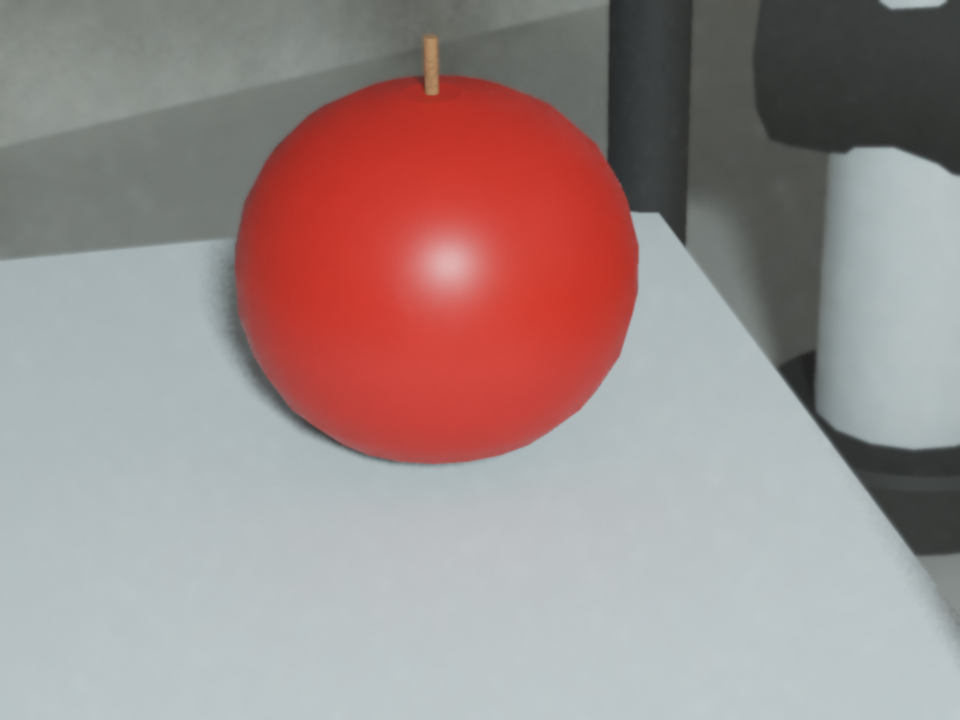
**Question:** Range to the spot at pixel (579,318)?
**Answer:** 36.5 centimeters.

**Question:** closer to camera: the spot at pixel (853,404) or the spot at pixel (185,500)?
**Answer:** The spot at pixel (185,500).

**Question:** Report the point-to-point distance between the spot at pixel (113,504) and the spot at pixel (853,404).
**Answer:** 49.5 centimeters.

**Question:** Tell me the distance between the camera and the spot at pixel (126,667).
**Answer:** 33.8 centimeters.

